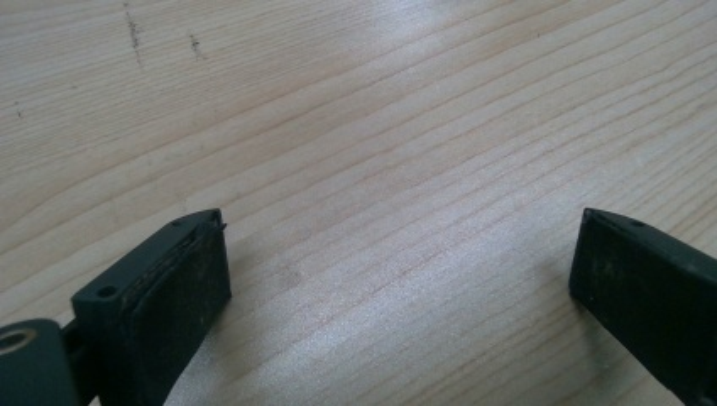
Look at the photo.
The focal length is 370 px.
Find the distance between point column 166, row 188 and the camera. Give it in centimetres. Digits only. 11.3
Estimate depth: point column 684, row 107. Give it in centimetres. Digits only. 12.3
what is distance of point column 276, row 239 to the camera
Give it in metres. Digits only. 0.105
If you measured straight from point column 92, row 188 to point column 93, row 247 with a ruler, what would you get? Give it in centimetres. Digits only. 2.1
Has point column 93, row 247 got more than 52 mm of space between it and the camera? yes
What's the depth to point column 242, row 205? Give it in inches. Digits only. 4.3
